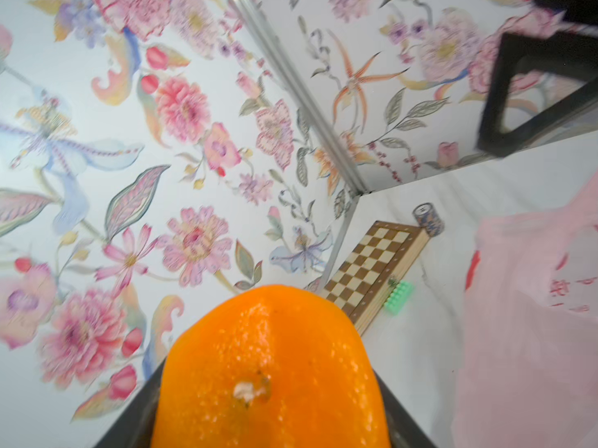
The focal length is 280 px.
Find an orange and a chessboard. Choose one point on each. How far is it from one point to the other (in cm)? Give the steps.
Orange: at (269, 392), depth ~ 6.3 cm
Chessboard: at (373, 268), depth ~ 54.6 cm
Difference in the image plane ~ 22.3 cm
Depth difference = 54.6 - 6.3 = 48.3 cm
Straight-line distance = sqrt(difference in the image plane**2 + depth difference**2) = sqrt(22.3**2 + 48.3**2) = 53.2 cm
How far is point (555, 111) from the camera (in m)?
0.14
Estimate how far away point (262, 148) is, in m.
0.68
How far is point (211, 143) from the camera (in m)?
0.59
